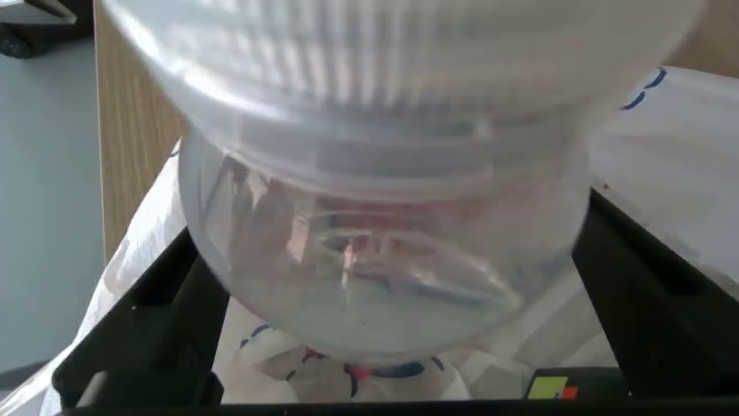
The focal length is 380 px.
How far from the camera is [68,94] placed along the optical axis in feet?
3.522

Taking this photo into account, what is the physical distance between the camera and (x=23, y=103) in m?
1.051

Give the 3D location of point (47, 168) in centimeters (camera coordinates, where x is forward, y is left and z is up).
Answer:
(95.9, 82.4, 9.6)

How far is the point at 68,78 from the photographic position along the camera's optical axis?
3.610 ft

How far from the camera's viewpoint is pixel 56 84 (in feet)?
3.565

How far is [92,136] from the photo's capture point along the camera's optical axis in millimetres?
1012

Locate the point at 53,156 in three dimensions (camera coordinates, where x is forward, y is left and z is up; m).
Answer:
(0.977, 0.824, 0.128)

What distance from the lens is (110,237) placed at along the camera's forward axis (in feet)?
0.709

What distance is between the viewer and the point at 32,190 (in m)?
0.934

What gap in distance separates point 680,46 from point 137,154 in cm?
39.4

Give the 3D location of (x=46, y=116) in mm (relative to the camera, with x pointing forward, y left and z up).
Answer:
(1034, 891, 247)

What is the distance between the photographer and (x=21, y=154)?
3.198 ft

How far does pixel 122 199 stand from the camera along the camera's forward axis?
8.79 inches
